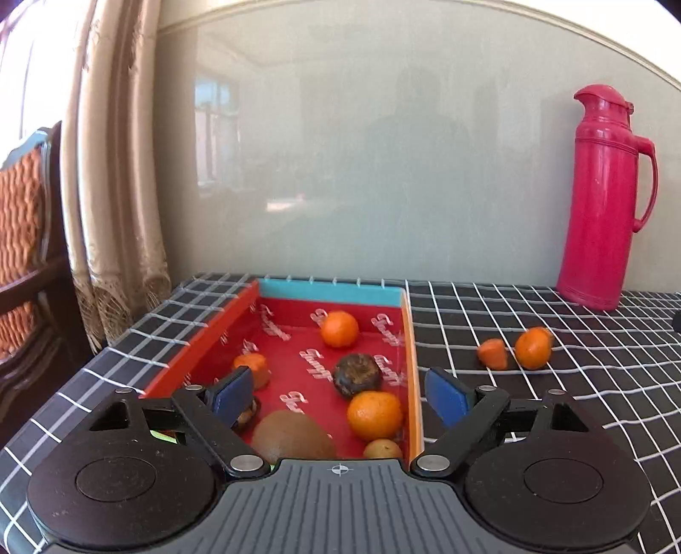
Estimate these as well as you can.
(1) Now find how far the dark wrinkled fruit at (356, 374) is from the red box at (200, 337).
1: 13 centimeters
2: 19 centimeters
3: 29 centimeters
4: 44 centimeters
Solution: 1
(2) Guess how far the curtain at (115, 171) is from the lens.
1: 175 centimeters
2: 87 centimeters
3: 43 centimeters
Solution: 3
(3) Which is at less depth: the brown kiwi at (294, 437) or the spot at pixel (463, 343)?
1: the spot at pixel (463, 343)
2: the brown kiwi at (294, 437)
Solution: 2
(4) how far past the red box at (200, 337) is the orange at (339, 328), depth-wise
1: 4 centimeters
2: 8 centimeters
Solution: 2
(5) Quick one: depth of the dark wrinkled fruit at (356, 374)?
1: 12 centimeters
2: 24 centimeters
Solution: 2
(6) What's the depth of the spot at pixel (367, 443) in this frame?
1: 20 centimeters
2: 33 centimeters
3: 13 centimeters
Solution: 1
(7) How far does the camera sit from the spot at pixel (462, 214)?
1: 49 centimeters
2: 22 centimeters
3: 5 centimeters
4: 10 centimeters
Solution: 1
